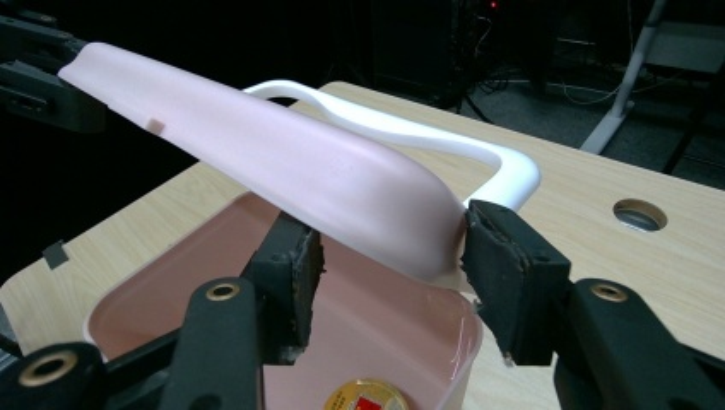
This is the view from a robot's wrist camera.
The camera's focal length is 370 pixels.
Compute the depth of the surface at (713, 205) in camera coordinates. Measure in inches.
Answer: 15.6 in
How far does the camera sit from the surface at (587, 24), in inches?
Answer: 70.6 in
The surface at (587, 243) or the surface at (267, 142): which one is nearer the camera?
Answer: the surface at (267, 142)
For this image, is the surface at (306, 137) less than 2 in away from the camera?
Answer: no
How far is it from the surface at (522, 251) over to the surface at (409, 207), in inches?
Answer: 0.9 in
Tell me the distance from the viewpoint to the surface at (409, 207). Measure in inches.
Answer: 3.0 in
